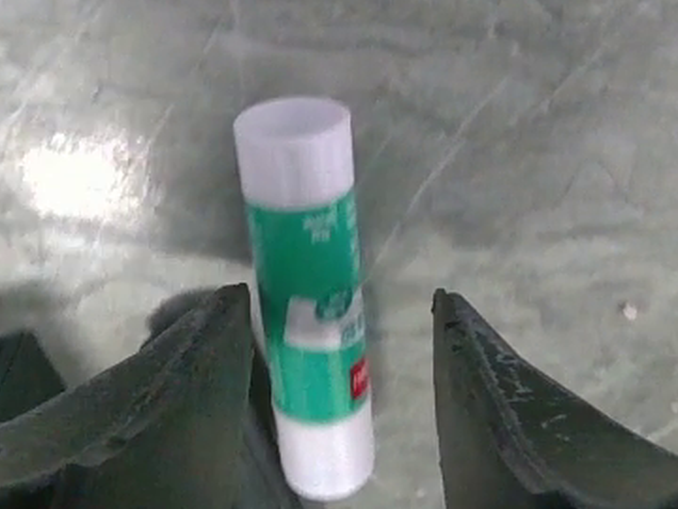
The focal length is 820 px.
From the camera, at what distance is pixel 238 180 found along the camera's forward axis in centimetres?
15.2

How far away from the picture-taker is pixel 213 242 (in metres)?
0.159

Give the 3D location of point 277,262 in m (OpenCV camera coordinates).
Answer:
(-0.010, 0.001, 0.141)

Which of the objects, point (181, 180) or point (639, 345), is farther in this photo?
point (639, 345)

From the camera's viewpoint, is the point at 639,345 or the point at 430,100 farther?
the point at 639,345

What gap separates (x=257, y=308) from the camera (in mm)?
165

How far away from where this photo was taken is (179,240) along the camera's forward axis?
0.158m

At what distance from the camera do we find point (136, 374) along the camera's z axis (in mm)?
101

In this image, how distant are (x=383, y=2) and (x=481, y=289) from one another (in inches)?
2.51

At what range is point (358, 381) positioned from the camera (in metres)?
0.158

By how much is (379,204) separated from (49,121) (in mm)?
62

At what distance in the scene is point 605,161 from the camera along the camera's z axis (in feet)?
0.509

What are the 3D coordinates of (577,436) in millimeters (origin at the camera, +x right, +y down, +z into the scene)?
(24, 18, 82)

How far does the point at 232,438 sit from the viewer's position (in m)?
0.131

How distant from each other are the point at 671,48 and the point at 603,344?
0.068m

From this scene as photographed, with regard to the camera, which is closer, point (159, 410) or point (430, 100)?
point (159, 410)

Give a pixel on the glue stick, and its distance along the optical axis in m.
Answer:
(300,223), 0.136 m

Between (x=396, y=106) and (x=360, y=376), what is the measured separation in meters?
0.052
